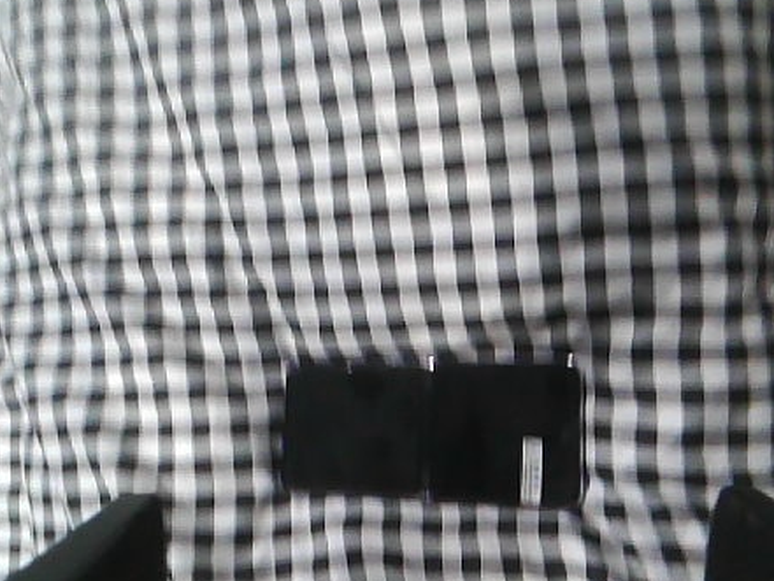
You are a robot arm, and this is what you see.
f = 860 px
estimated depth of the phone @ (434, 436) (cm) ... 44.6
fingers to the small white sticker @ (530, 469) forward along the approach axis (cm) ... 27.4
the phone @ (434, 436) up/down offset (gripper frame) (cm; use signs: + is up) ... -13.5
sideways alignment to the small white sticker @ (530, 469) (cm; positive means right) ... +4.8
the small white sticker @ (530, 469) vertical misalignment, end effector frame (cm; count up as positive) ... -14.1
